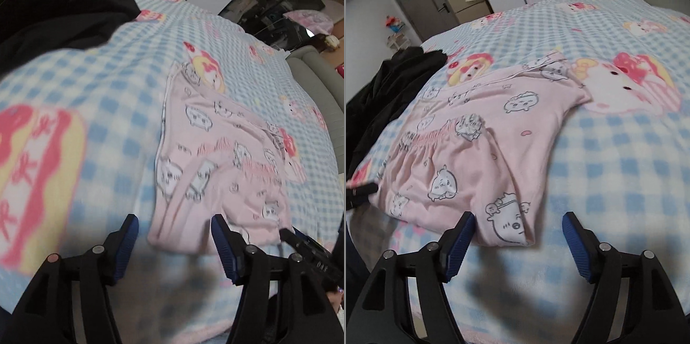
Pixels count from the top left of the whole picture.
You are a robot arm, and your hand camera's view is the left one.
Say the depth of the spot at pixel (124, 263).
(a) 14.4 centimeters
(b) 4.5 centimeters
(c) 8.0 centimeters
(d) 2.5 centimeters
(c) 8.0 centimeters
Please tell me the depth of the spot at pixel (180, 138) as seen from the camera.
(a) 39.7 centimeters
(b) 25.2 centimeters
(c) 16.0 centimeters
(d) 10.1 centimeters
(c) 16.0 centimeters
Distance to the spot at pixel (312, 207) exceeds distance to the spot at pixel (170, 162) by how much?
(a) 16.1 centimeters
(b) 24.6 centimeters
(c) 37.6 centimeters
(a) 16.1 centimeters
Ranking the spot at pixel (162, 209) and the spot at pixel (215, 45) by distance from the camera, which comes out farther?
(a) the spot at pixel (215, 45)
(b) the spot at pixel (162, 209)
(a) the spot at pixel (215, 45)
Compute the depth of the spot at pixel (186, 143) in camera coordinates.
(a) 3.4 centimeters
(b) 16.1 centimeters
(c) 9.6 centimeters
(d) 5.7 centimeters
(b) 16.1 centimeters
